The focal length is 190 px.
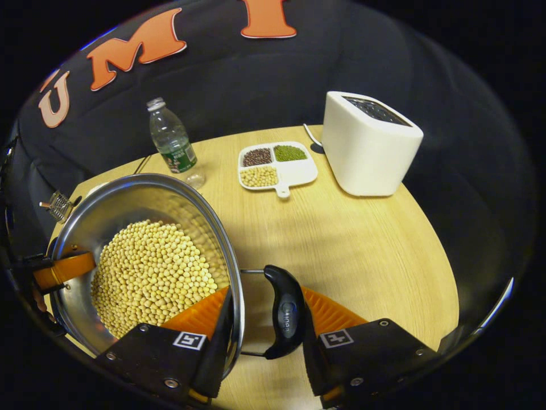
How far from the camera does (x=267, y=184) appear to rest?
31.6cm

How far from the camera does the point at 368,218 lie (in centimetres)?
27.3

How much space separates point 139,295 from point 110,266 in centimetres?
7.0

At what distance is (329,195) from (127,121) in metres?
0.69

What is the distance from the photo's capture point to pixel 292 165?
34.5 centimetres

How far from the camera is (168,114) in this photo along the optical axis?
228mm

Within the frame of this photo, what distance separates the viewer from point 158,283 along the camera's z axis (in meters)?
0.16

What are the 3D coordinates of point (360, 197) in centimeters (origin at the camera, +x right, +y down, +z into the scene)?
(16.0, -1.6, 30.5)

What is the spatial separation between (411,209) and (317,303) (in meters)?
0.30

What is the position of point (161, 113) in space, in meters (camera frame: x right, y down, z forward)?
(-0.175, -0.171, 0.217)

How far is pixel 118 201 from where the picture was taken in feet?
0.57

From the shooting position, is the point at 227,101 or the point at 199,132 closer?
the point at 227,101

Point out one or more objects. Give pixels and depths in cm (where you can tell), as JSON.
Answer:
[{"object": "water bottle", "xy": [172, 142]}, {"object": "pot", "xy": [145, 262], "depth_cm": 17.7}, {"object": "white toaster", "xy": [371, 142], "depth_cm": 21.2}]

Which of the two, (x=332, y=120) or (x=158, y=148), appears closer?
(x=158, y=148)

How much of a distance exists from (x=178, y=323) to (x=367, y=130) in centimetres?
29.1

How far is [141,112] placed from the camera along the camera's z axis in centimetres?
41.3

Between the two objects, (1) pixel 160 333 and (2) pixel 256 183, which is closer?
(1) pixel 160 333

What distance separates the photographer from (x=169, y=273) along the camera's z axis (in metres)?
0.17
